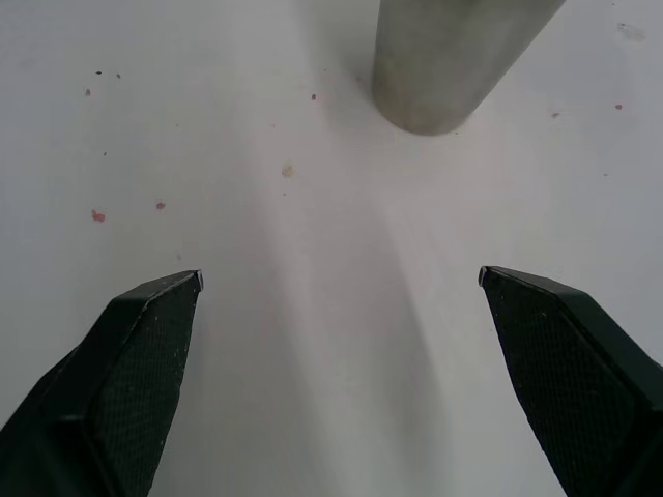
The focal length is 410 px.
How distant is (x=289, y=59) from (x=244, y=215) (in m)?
0.076

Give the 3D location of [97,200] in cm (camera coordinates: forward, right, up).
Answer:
(14.9, -8.4, 1.7)

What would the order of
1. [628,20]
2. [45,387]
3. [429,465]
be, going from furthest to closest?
[628,20]
[429,465]
[45,387]

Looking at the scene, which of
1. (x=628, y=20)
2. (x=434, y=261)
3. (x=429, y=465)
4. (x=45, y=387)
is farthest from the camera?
(x=628, y=20)

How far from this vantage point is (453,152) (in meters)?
0.168

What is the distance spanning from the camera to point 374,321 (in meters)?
0.142

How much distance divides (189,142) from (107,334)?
11.1 centimetres

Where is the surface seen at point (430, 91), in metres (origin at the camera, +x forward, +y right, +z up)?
(0.142, 0.036, 0.054)

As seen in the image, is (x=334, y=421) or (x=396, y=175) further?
(x=396, y=175)

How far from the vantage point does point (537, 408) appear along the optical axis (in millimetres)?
78

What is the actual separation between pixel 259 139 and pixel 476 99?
0.083 metres

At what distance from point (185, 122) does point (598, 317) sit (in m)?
0.152

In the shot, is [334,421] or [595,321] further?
[334,421]

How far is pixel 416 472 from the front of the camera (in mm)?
126

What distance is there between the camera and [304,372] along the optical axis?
134 mm

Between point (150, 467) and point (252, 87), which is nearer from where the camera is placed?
point (150, 467)

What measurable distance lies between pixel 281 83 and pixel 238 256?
78 mm

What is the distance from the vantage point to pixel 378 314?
0.143 metres

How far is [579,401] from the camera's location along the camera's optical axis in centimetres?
6.7

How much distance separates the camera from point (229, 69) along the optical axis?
173 millimetres

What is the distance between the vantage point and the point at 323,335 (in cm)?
13.9

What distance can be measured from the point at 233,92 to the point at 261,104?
13mm

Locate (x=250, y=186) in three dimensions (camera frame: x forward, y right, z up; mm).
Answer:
(156, -29, 23)
